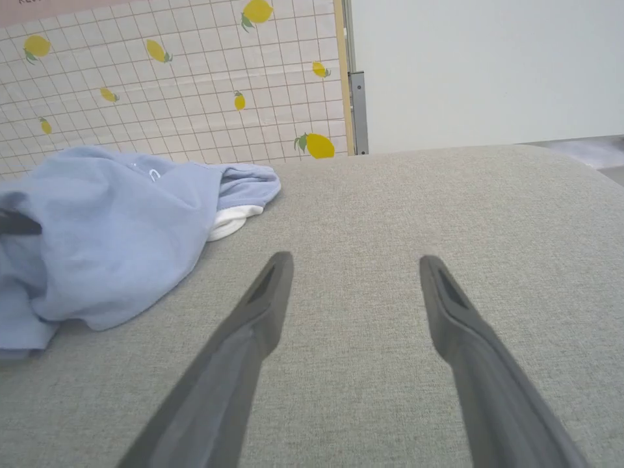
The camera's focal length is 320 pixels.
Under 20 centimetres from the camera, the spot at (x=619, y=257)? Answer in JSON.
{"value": false}
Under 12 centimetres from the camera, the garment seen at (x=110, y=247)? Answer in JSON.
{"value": false}
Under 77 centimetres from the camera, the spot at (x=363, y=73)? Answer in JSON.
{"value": false}
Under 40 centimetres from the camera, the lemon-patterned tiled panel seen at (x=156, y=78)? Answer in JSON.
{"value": false}
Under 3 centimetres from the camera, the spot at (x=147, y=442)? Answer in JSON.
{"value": false}
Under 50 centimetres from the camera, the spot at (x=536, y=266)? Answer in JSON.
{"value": true}
